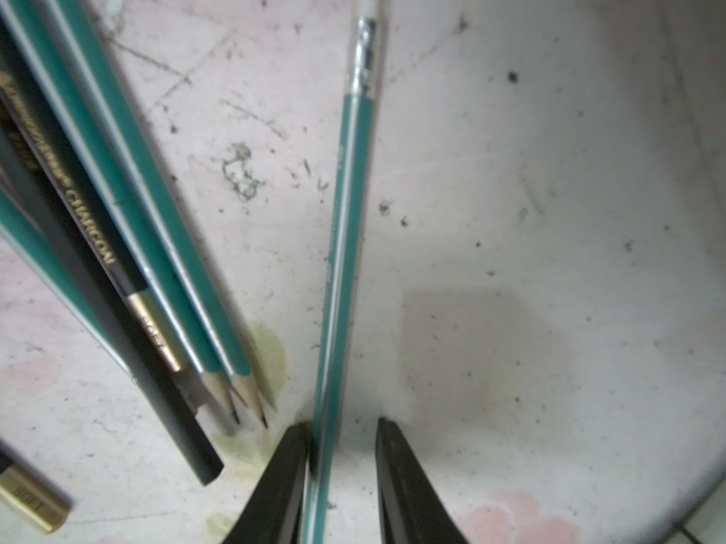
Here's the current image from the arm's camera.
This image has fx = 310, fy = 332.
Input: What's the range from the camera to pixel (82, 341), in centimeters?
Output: 8.4
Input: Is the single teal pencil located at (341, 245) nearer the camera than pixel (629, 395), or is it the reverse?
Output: single teal pencil located at (341, 245)
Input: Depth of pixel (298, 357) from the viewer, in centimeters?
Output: 9.0
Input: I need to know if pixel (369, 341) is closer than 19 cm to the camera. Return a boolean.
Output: true
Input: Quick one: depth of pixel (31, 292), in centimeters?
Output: 7.9
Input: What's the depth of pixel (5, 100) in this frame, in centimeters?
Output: 6.3
